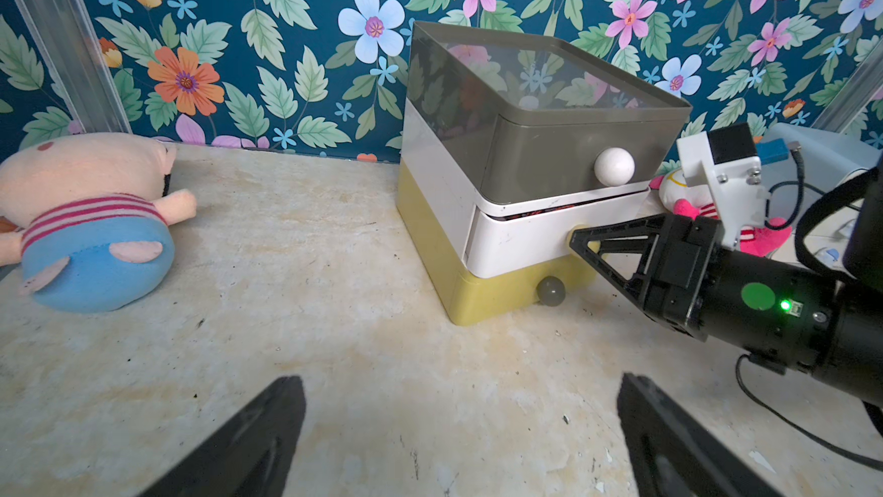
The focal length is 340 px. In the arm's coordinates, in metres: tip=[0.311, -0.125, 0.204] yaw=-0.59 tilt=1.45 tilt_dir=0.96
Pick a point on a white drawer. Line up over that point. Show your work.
White drawer: at (523, 238)
Where the gripper would land: below the image
Gap right in the image: about 0.062 m
Gap up in the image: about 0.167 m
Image right, in the arm's axes = (cos(yaw), sin(yaw)) = (cos(-0.59), sin(-0.59)) = (0.831, -0.556)
Image up, in the arm's axes = (-sin(yaw), cos(yaw)) = (0.556, 0.831)
Move = gap right * image right + gap up * image up = 0.062 * (0.831, -0.556) + 0.167 * (0.556, 0.831) = (0.144, 0.104) m
Goal = tip + move = (0.311, -0.125) + (0.144, 0.104) = (0.455, -0.021) m
Length of the move = sqrt(0.144^2 + 0.104^2) = 0.178 m
Lined up already (within 0.02 m)? 0.178 >= 0.02, so no
